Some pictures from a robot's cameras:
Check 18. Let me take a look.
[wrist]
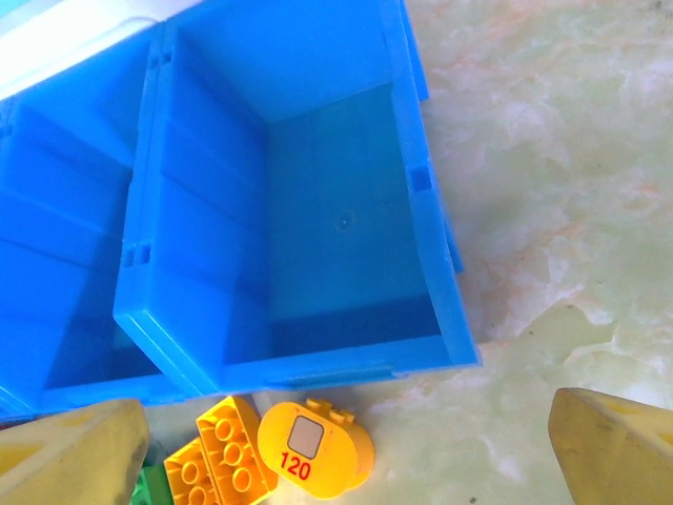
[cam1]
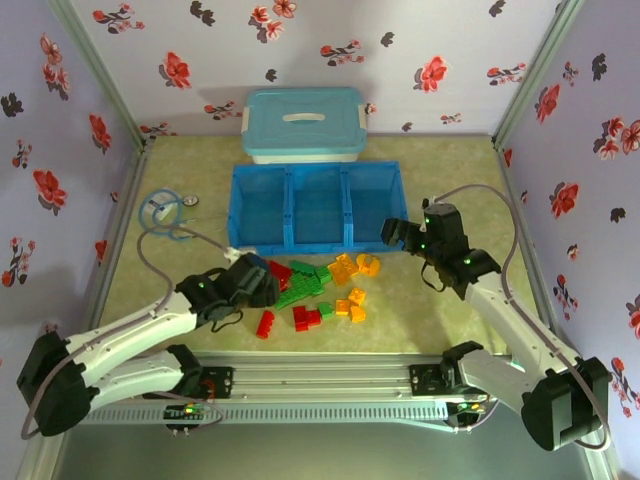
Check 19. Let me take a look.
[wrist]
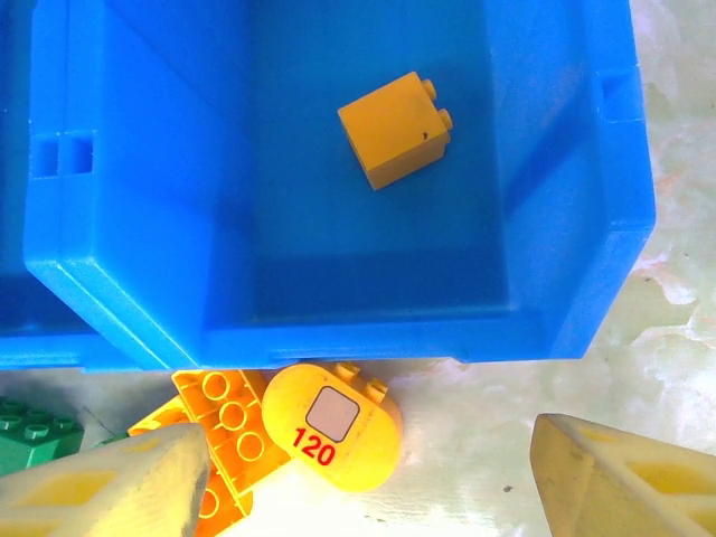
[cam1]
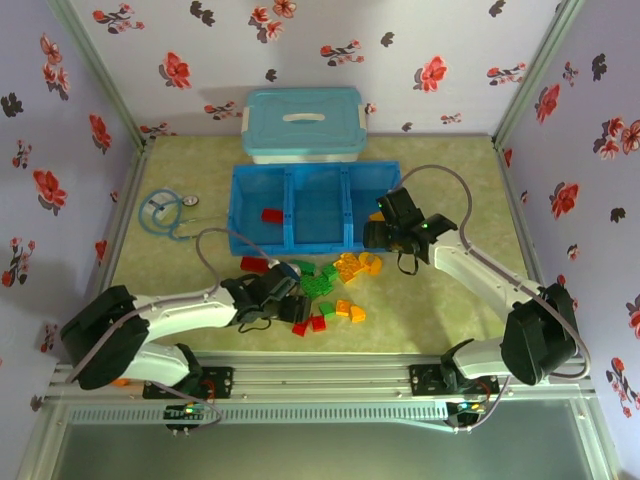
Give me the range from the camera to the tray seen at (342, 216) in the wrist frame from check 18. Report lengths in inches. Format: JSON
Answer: {"value_in": 11.8}
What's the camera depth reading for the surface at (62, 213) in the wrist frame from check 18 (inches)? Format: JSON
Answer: {"value_in": 12.9}
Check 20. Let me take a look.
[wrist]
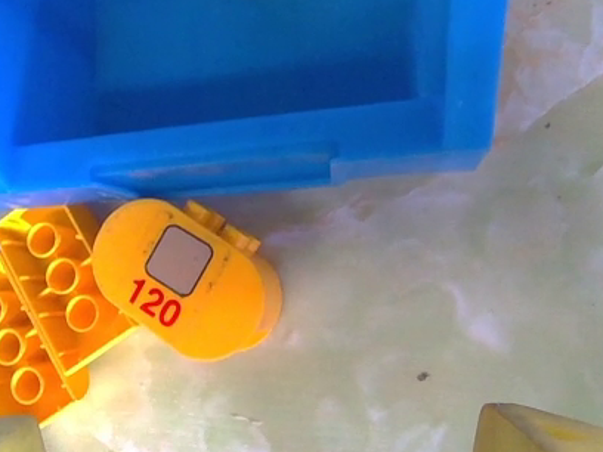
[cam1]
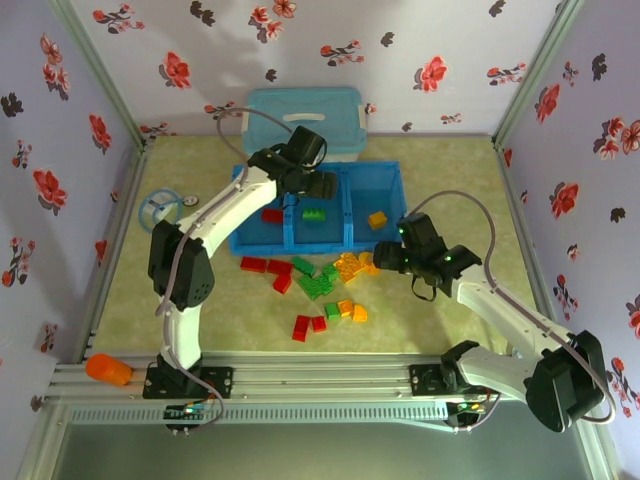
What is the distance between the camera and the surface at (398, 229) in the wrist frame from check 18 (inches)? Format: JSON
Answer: {"value_in": 11.0}
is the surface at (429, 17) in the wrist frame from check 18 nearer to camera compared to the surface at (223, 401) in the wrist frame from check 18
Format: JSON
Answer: {"value": false}
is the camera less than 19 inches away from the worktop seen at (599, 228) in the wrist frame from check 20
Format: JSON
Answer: {"value": true}
